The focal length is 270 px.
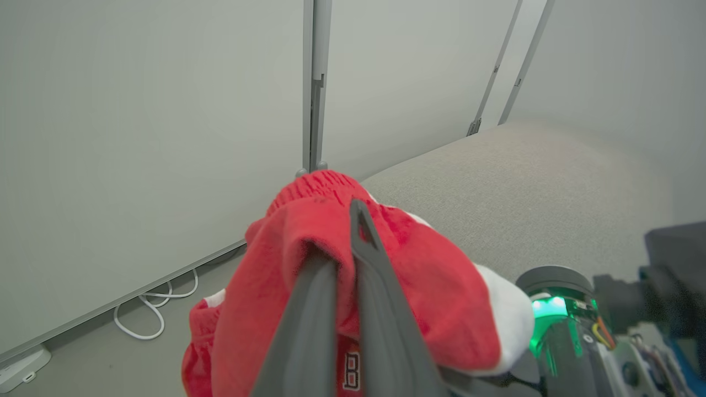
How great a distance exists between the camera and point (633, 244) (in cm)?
45.6

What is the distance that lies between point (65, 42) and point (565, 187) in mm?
919

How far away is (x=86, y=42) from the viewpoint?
36.9 centimetres

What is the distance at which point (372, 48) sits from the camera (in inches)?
29.73

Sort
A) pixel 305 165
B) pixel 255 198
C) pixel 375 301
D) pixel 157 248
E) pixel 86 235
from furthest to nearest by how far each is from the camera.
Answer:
1. pixel 305 165
2. pixel 255 198
3. pixel 157 248
4. pixel 86 235
5. pixel 375 301

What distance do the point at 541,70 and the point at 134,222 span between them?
1.59m

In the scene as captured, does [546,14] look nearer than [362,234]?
No

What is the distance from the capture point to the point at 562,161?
2.271ft

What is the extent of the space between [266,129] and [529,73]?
126.5 cm

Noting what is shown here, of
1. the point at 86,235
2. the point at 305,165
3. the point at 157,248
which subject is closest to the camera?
the point at 86,235

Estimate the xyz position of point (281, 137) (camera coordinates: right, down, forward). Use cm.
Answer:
(-18.4, -13.5, 69.3)

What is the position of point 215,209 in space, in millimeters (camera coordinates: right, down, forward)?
(-335, 47, 654)

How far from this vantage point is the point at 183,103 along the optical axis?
50.1 cm

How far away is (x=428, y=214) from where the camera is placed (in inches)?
19.32

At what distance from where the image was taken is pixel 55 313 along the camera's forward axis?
0.50m

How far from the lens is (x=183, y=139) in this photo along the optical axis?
0.53 meters

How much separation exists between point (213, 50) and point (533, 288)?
0.59 m

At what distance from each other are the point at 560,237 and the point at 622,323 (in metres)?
0.46

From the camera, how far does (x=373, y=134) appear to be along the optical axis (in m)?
0.95

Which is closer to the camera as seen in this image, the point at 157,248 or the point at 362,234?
the point at 362,234

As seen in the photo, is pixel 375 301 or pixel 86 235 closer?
pixel 375 301

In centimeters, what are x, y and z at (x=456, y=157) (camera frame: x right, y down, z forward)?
(26.3, -8.3, 68.7)

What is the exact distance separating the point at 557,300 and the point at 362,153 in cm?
84.7
